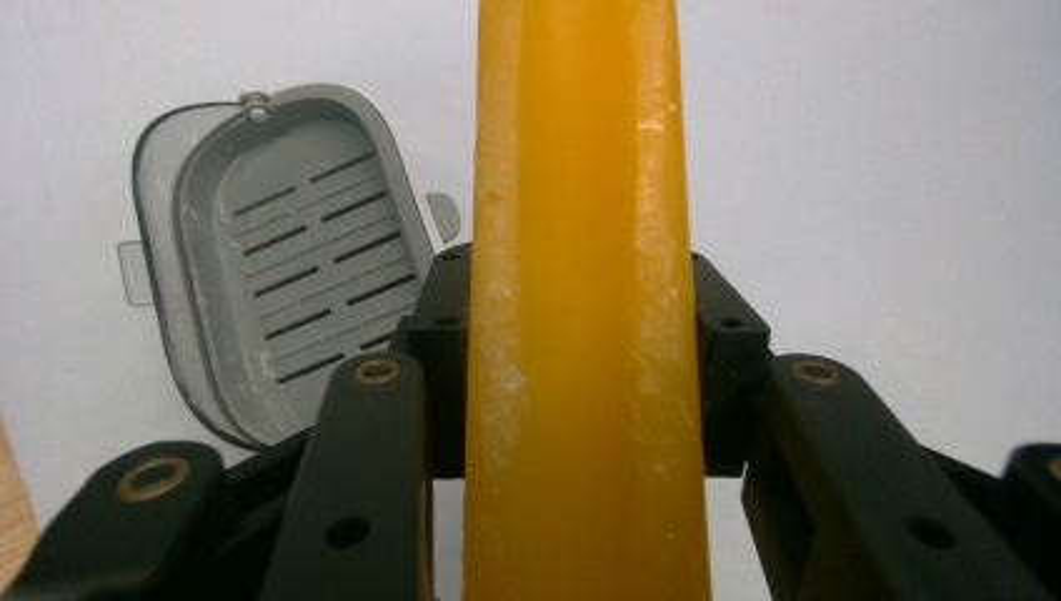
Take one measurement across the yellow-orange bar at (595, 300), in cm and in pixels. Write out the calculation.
Real size ≈ 3.2 cm
Opposite edges: (471, 300), (691, 300)
Size in pixels = 691 - 471 = 220 px
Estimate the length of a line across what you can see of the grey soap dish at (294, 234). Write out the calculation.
Real size ≈ 9.3 cm
Opposite edges: (163, 329), (394, 141)
Size in pixels = √((394 - 163)² + (329 - 141)²) = 298 px
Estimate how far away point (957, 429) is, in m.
0.24
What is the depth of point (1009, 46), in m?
0.31
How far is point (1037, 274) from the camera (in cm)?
26.9
